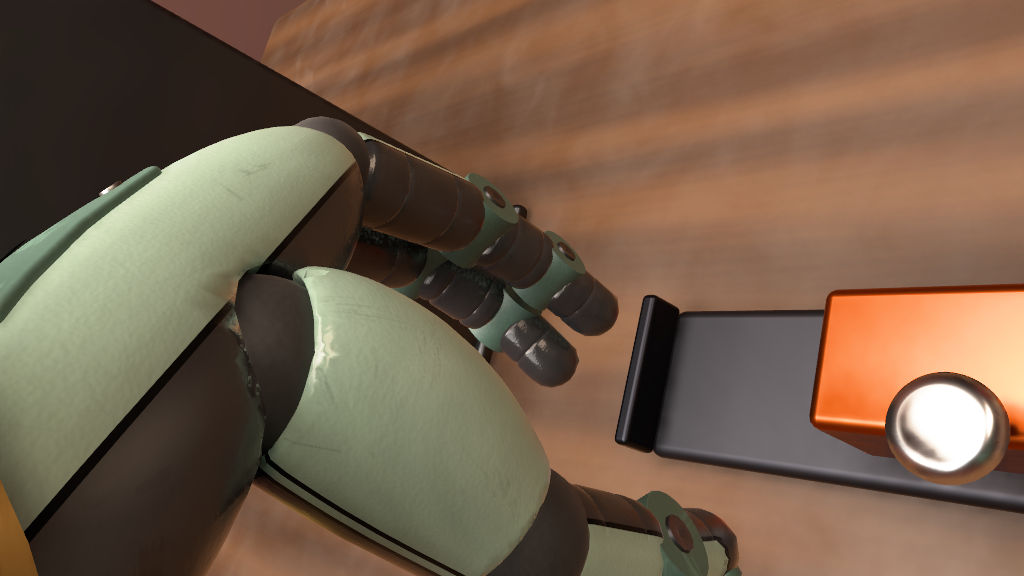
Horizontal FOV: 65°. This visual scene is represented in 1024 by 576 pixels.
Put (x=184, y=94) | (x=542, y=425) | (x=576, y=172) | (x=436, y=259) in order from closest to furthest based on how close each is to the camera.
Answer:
(x=436, y=259) < (x=184, y=94) < (x=542, y=425) < (x=576, y=172)

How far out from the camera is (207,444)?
0.065 m

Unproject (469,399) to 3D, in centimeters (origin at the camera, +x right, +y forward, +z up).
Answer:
(-0.4, 8.4, -1.2)

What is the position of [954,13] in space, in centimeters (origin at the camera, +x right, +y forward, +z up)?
(14.0, 25.3, 8.7)

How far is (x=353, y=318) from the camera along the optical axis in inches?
3.12

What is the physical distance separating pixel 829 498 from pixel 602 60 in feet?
0.750

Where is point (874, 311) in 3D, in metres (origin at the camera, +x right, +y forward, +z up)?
(0.086, 0.191, -0.006)

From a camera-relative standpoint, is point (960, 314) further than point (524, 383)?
No

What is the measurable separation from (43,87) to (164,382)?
0.228 m

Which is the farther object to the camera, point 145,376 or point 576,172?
point 576,172

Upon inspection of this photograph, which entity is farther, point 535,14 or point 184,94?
point 535,14

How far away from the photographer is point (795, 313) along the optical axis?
248mm

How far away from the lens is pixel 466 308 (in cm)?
16.7

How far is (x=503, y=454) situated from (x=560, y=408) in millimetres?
234

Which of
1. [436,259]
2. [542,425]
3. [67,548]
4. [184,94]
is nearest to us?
[67,548]

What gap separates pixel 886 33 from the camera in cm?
26.9

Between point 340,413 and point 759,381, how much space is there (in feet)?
0.645

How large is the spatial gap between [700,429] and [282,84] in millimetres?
196

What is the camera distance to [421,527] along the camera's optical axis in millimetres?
83

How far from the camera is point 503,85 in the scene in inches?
17.02

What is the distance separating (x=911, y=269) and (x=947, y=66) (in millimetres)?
67

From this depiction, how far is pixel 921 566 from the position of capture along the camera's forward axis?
8.09 inches

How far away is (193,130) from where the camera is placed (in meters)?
0.277
